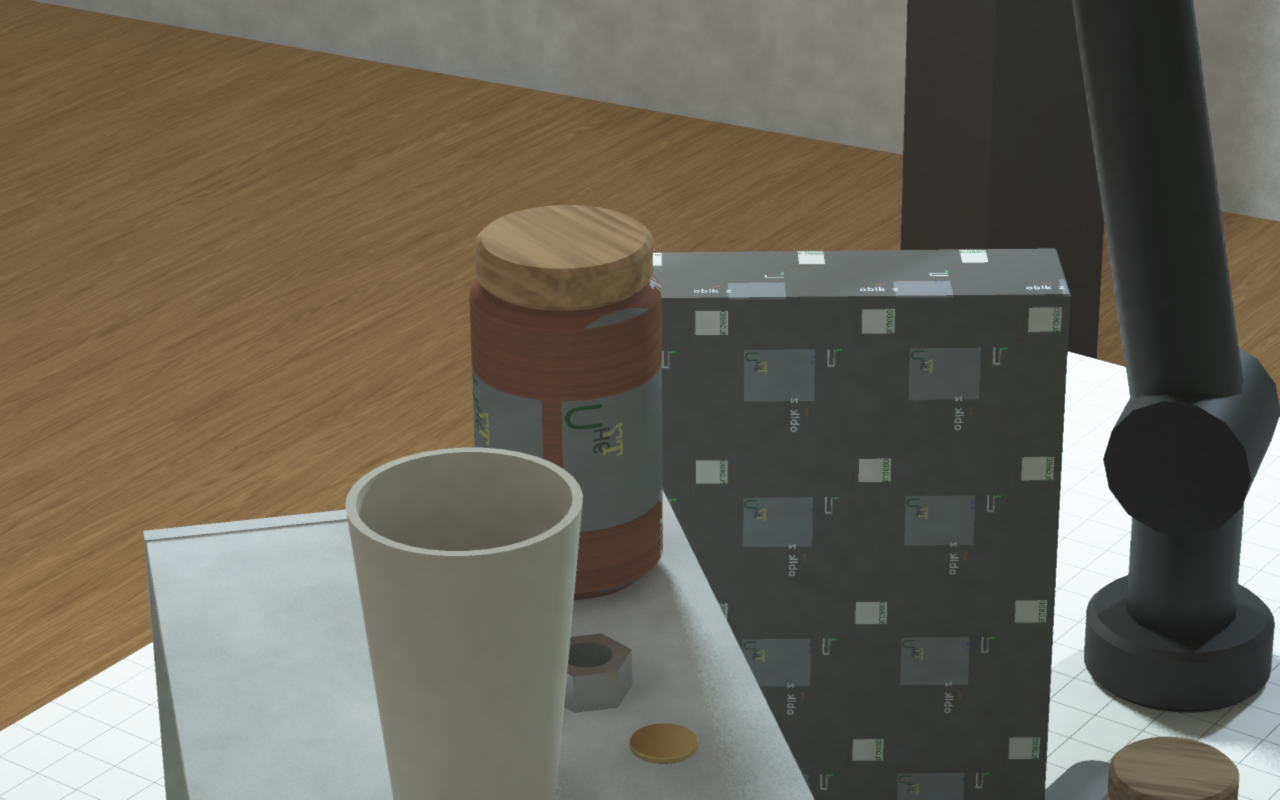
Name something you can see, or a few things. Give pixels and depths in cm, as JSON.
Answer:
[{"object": "jar", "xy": [576, 372], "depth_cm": 108.2}, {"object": "nut", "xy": [597, 673], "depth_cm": 105.3}]

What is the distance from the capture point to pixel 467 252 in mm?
4365

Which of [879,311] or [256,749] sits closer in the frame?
[256,749]

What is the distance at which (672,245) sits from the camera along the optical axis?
4.380 meters

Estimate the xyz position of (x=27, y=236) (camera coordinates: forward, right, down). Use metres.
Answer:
(4.430, -0.831, -0.222)

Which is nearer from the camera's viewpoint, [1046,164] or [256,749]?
[256,749]

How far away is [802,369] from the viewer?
4.665 ft

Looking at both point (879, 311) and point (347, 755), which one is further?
point (879, 311)

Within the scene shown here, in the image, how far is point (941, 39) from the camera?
3.528 m

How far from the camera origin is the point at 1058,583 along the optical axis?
1.782 m

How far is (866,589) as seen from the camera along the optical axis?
146.9cm

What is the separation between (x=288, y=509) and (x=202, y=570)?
8.395 feet

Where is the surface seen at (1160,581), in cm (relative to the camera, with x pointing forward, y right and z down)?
(164.9, 26.3, 9.2)

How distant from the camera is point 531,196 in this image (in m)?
4.544

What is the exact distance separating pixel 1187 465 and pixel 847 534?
231mm

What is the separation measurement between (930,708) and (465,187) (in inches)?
123.43

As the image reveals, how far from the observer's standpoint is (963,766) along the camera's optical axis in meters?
1.509

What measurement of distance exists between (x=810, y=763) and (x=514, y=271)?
1.632 ft
